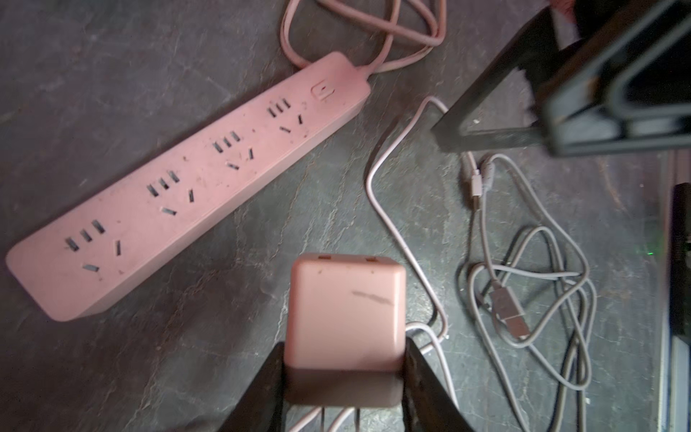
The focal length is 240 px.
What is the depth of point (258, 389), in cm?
7.0
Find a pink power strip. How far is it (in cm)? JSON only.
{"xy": [85, 260], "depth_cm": 12.4}
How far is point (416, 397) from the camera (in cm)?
7.1
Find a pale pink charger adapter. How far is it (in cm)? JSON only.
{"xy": [346, 305], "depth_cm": 7.8}
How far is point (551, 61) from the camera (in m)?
0.122
